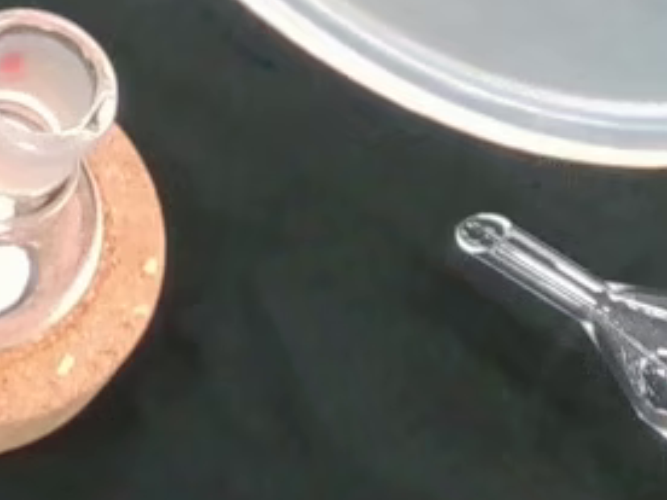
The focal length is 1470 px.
The distance from the camera to the point at (151, 68) comes out to thirteen inches.
In camera coordinates, the point at (329, 317) has a depth of thirteen inches.
The distance from the camera to the point at (431, 196) is fourteen inches.
